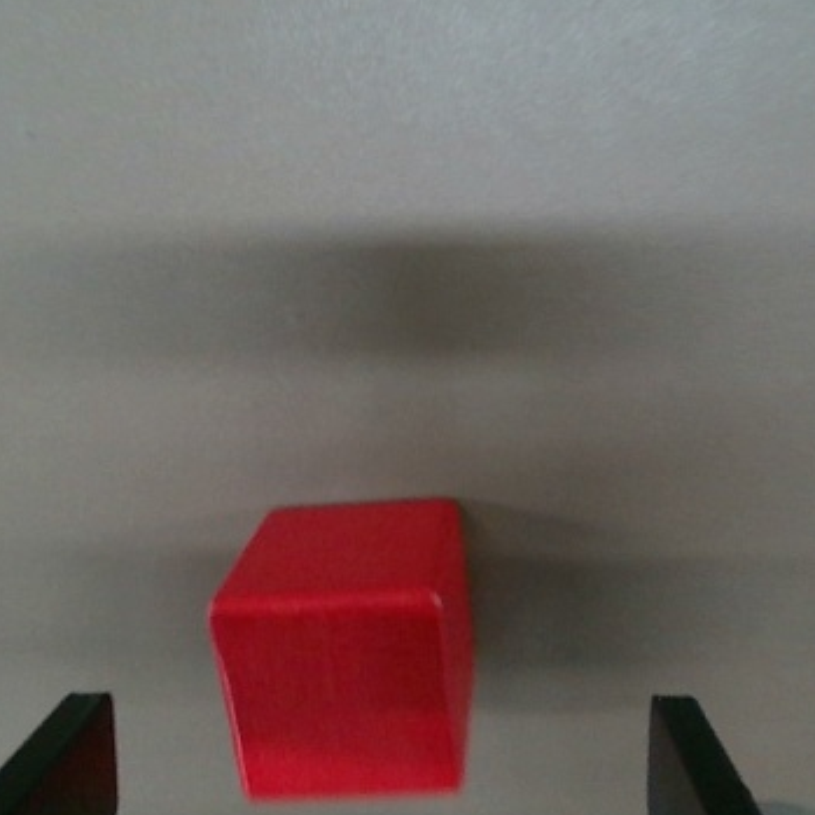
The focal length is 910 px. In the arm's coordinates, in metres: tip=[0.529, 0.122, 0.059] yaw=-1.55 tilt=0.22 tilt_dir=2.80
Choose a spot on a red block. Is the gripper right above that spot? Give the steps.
Red block: pixel (346, 650)
Spot straight below the gripper: (398, 651)
Offset right in the image ≈ -0.011 m
Offset up in the image ≈ 0.000 m
Image right, in the arm's axes = (cos(yaw), sin(yaw)) = (cos(-1.55), sin(-1.55)) = (0.021, -1.000)
Image up, in the arm's axes = (-sin(yaw), cos(yaw)) = (1.000, 0.021)
Move = offset right × image right + offset up × image up = -0.011 × (0.021, -1.000) + 0.000 × (1.000, 0.021) = (0.000, 0.011) m
New position = tip + move = (0.529, 0.122) + (0.000, 0.011) = (0.529, 0.133) m
Distance to move = √(0.000² + 0.011²) = 0.011 m
Lined up (within 0.02 m)? 0.011 < 0.02, so yes
